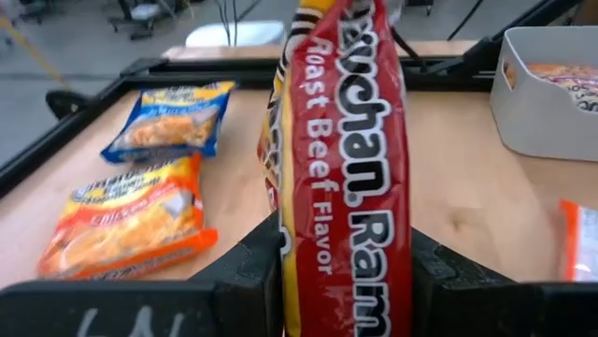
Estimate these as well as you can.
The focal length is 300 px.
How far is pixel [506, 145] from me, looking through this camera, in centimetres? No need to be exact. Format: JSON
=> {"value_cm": 31}
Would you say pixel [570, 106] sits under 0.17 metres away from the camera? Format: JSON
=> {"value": false}
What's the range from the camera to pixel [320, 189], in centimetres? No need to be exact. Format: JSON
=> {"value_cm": 7}
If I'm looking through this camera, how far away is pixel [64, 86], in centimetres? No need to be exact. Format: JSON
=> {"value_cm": 265}
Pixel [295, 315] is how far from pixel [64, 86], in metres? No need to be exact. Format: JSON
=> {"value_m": 3.41}
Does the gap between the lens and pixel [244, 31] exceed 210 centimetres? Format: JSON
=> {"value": false}
